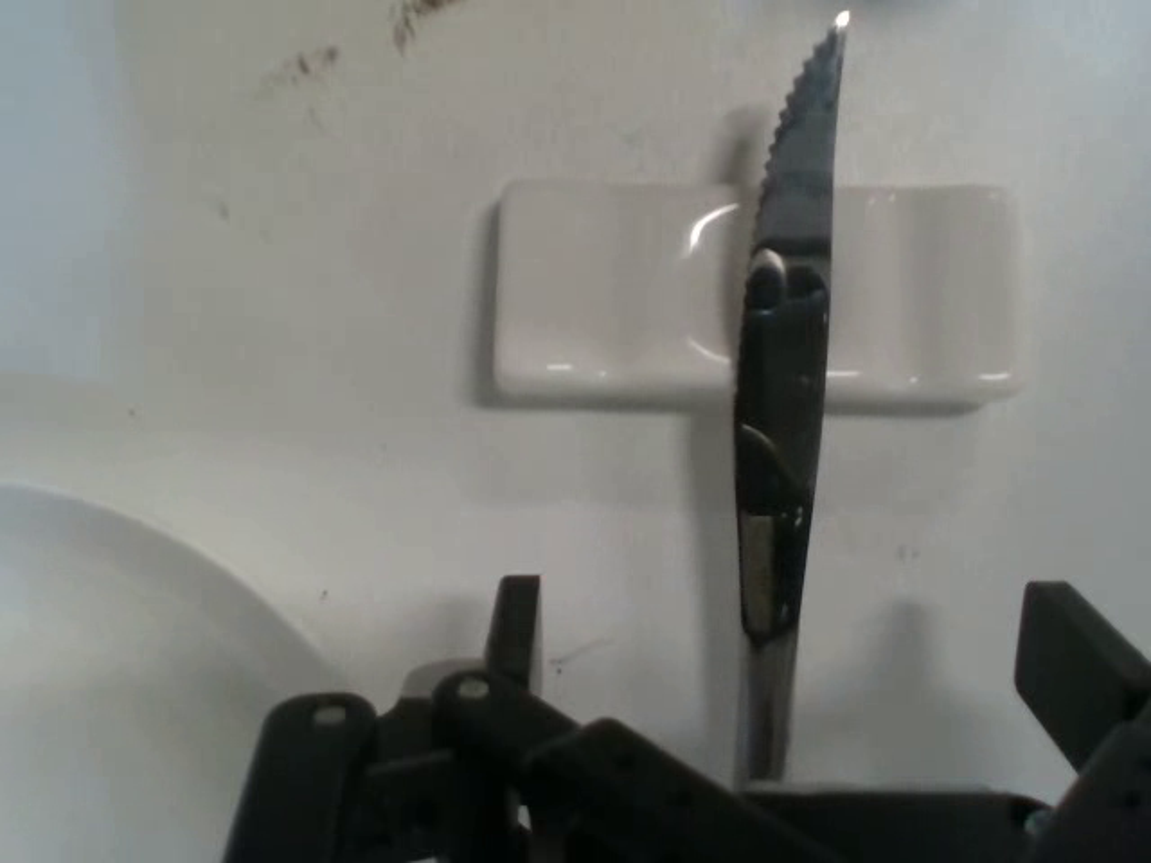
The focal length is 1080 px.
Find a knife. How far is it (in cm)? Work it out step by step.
Location: (781, 369)
Endpoints: (736, 391), (822, 398)
Size in pixels = √((822 - 736)² + (398 - 391)²) = 86 px
Real size ≈ 1.6 cm
Distance from the camera = focal length · real size / size in pixels = 1080 · 1.6 / 86 = 20.1 cm
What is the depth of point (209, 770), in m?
0.210
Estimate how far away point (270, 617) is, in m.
0.200
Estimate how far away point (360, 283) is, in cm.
21.5
